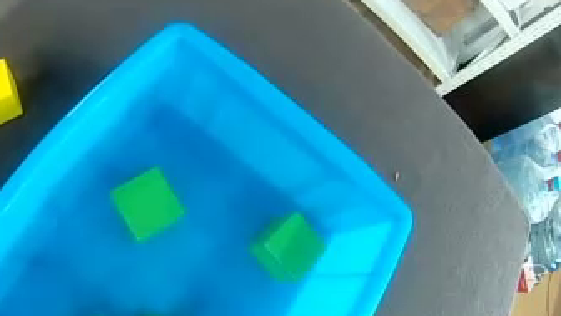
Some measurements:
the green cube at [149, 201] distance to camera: 17.4 cm.
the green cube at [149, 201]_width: 2.9 cm.
